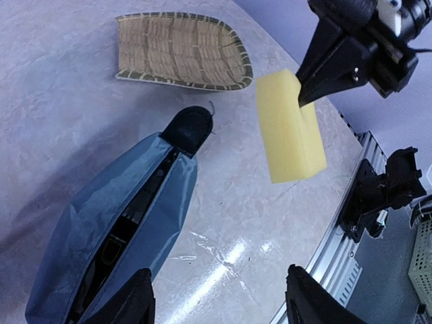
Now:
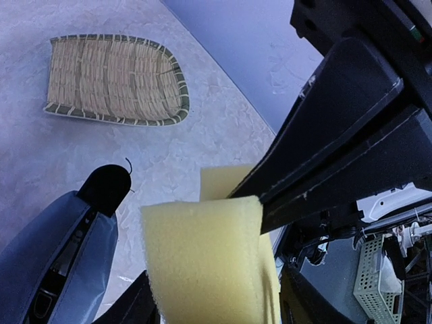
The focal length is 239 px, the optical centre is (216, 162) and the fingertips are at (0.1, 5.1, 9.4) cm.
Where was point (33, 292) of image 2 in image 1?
[104, 234]
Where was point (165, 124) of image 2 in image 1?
[231, 89]
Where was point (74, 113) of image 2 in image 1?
[146, 78]
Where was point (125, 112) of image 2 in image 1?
[193, 79]
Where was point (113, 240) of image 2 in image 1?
[191, 182]
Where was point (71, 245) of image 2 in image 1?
[150, 184]
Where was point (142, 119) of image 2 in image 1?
[209, 84]
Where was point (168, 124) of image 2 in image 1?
[235, 89]
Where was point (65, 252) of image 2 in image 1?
[142, 194]
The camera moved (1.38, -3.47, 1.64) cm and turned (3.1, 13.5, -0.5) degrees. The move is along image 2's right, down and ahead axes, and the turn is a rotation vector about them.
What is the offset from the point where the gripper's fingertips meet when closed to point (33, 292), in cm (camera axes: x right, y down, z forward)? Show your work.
In image 1: (104, 234)
Lens distortion: too large to triangulate
Depth ≈ 11.5 cm
Right of the camera ≈ -12.9 cm
Down from the camera ≈ 9.2 cm
From the fingertips = (right, down, depth) − fingertips = (-12.9, 9.2, 11.5) − (0.1, 5.1, 9.4) = (-13.0, 4.1, 2.1) cm
Between the fingers? no
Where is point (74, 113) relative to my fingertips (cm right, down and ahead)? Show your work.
In image 1: (146, 78)
Lens distortion: significant, but it mostly cancels in the depth
Without the rotation = (146, 78) rotated by (-3.1, -13.5, 0.5) degrees = (82, 84)
Parallax in y = 84 − 113 = -29 px
Pixels from centre = 84 − 162 = -78 px
Depth = (focal length × move down − pixels from centre × move ahead) / parallax = (239 × (-3.47) − (-78) × 1.64) / (-29) = (-829.33 − (-127.92)) / (-29) = -701.41 / (-29) = 24.2 cm
Right of the camera ≈ -16.7 cm
Down from the camera ≈ -5.7 cm
From the fingertips = (right, down, depth) − fingertips = (-16.7, -5.7, 24.2) − (0.1, 5.1, 9.4) = (-16.8, -10.8, 14.8) cm
Between the fingers? no
